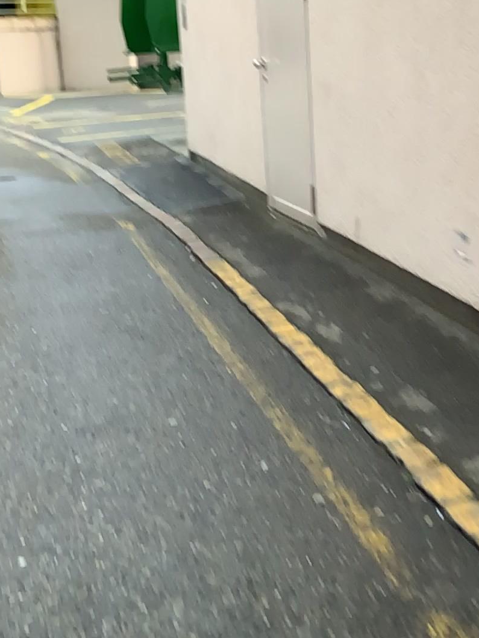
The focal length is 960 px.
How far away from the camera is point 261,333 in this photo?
4.47 meters

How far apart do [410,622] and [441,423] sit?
43.2 inches

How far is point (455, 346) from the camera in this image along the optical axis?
410 centimetres

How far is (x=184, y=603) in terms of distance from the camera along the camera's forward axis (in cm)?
246

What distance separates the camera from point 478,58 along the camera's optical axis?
12.1 ft

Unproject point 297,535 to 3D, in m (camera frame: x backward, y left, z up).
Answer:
(-2.75, -0.16, -0.60)

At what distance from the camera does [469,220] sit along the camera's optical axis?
4003mm

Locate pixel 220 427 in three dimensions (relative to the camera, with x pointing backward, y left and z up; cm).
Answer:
(-347, 7, -38)

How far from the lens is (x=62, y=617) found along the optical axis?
243cm

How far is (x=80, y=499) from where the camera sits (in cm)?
301

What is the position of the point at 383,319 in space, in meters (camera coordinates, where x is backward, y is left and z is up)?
(-4.54, -0.68, 0.00)

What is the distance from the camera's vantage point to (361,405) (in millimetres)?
3579

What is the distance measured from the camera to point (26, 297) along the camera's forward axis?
493cm
